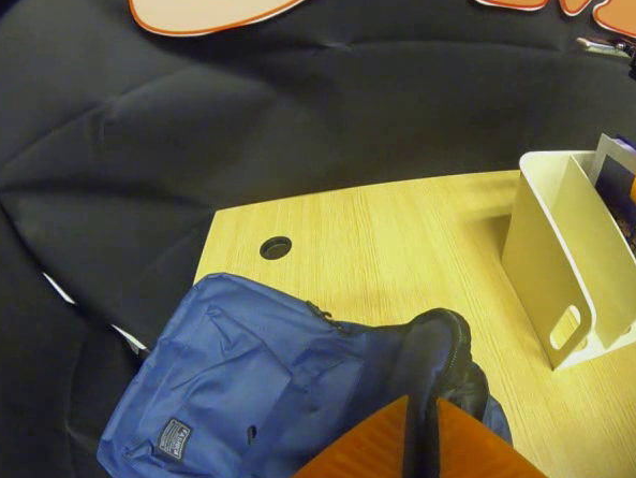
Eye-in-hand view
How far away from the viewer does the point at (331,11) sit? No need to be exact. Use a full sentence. The range from the camera to the point at (331,11) is 15 in.
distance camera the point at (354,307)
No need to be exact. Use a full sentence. From where the picture was taken, the point at (354,307) is about 19 in away.
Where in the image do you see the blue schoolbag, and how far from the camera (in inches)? (232,395), 12 in
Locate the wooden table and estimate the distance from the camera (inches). (392,233), 23 in
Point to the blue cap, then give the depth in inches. This photo doesn't show any blue cap.
